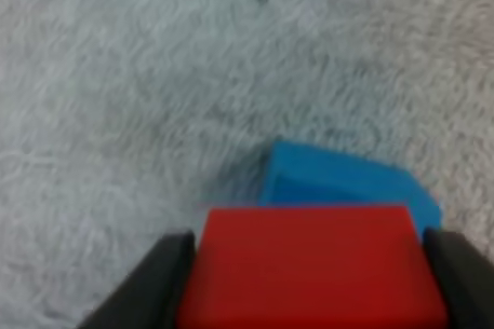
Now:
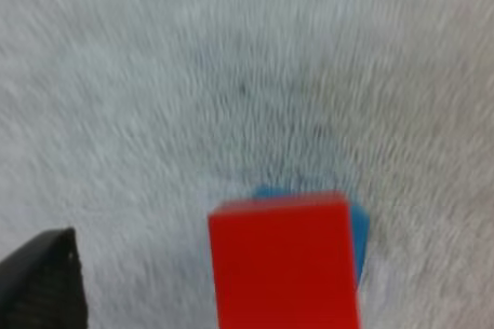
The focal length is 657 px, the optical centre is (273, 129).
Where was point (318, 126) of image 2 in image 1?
[361, 61]
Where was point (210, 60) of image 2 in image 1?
out of view
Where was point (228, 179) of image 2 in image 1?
[230, 125]
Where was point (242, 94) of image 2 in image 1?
[260, 7]
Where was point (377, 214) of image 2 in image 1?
[427, 187]
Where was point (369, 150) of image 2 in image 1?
[427, 101]
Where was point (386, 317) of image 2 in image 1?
hidden
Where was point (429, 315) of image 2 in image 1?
hidden
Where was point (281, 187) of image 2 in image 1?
[302, 140]
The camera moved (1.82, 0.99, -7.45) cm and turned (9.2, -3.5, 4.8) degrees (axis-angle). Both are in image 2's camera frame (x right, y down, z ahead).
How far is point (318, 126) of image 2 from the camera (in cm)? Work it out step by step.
In image 1: (361, 61)
Lens distortion: small
With the camera's turn undone = (361, 61) rotated by (-9.2, 3.5, -4.8) degrees = (400, 158)
Parallax in x = 400 − 318 = 82 px
Pixels from centre = 400 − 273 = 127 px
Depth = (focal length × move right − pixels from centre × move ahead) / parallax = (657 × 1.82 − 127 × (-7.45)) / 82 = (1195.74 − (-946.15)) / 82 = 2141.89 / 82 = 26.1 cm
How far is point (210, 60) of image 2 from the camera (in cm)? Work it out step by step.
In image 1: out of view, so can't triangulate
Depth ≈ 25.9 cm
